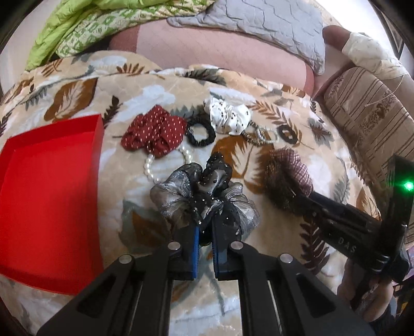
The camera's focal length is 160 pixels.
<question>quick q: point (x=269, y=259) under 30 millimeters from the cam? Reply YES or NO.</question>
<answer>NO</answer>
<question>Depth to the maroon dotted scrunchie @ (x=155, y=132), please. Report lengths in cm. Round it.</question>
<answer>~20 centimeters</answer>
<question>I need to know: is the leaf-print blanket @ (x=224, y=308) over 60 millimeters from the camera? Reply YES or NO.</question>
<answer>YES</answer>
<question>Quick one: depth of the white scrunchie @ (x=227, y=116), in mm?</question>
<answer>~251 millimeters</answer>
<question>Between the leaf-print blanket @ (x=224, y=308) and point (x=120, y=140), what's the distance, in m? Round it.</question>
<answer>~0.26 meters</answer>
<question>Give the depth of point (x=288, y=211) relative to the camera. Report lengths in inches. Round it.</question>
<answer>~9 inches</answer>
